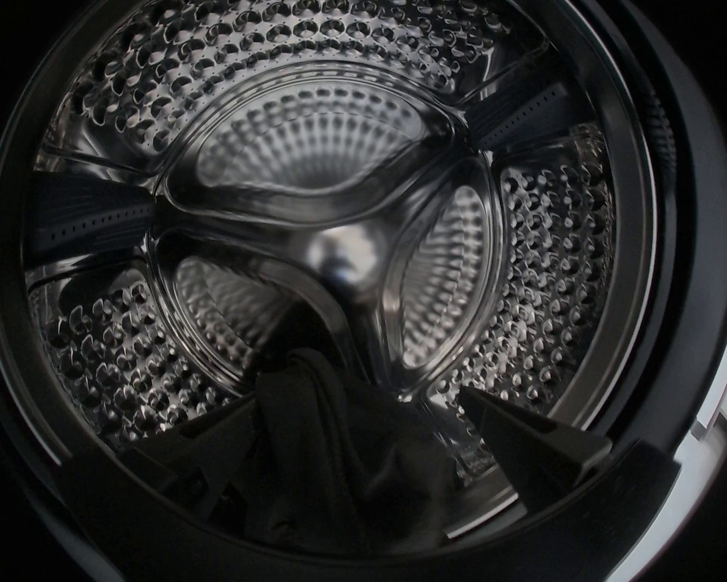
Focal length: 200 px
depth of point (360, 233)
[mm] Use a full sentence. The range from the camera to point (360, 233) is 190 mm.
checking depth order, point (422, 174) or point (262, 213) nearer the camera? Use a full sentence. Of point (422, 174) and point (262, 213), the camera is closer to point (262, 213).
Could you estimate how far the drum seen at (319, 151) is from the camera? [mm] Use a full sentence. The drum seen at (319, 151) appears at a camera distance of 191 mm.
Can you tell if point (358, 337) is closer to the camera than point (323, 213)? Nope
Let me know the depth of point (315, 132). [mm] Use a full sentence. From where the picture was taken, point (315, 132) is about 189 mm away.
